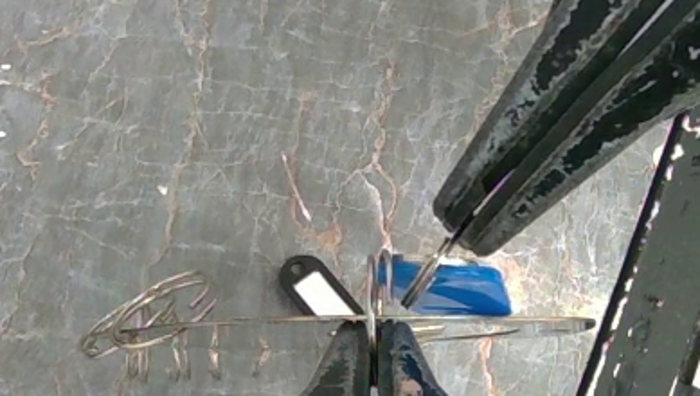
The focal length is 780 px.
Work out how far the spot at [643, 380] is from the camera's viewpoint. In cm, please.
35.9 cm, roughly.
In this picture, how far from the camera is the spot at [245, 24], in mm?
I'd estimate 375 mm.
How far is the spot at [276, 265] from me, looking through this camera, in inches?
About 13.8 in.
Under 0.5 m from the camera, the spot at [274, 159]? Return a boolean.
True
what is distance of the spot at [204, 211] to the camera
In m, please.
Estimated at 0.353 m.
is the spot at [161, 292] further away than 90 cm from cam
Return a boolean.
False
